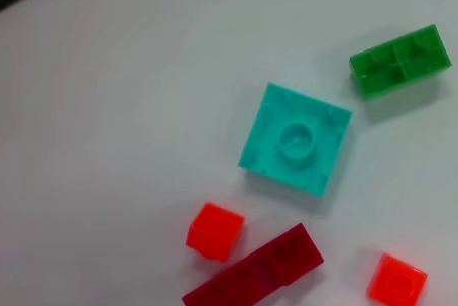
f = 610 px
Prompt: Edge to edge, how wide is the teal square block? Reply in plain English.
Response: About 3.2 cm.

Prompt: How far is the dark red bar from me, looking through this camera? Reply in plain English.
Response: Close to 21.3 cm.

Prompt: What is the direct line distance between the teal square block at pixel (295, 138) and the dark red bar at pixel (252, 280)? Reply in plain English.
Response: approx 5.1 cm

